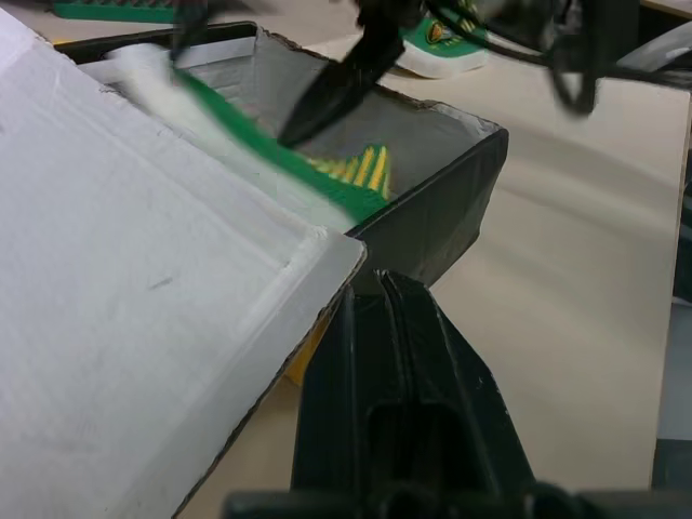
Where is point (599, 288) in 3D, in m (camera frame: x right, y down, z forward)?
(0.138, 0.015, 0.230)

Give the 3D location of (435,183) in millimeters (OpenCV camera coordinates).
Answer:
(33, -29, 156)

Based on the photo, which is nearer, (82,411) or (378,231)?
(82,411)

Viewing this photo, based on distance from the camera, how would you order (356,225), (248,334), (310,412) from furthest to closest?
(356,225), (248,334), (310,412)

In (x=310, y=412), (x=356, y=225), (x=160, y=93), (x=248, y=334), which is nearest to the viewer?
(x=310, y=412)

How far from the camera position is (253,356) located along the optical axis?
9.0cm

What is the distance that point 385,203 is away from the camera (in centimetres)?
14.3

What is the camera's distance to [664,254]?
26.2cm

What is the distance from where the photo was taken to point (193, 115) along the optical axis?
0.154m

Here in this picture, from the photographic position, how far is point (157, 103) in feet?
0.517

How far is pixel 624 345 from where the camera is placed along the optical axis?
0.662ft

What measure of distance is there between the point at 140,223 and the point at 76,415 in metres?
0.051

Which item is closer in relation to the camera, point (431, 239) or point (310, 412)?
point (310, 412)

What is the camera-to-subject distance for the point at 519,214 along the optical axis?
0.885 ft

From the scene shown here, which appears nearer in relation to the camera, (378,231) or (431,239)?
(378,231)

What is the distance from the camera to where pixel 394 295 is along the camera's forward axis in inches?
3.07

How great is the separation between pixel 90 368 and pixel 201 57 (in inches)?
8.02

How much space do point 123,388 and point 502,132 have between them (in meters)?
0.181

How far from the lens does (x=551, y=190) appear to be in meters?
0.297

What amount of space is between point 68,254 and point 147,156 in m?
0.036

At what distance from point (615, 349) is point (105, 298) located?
0.213 meters

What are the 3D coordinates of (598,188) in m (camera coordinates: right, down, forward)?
(0.186, -0.054, 0.311)

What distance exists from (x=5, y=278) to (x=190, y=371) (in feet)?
0.238
